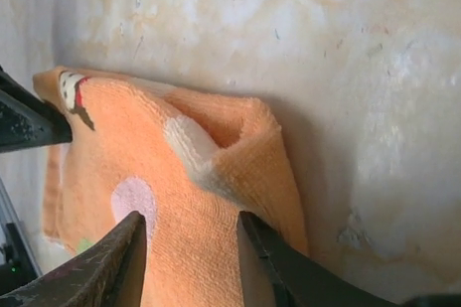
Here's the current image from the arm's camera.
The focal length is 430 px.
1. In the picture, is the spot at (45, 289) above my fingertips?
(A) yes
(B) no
(B)
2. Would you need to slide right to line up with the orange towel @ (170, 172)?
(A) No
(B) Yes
(A)
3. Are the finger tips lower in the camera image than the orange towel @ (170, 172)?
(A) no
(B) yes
(B)
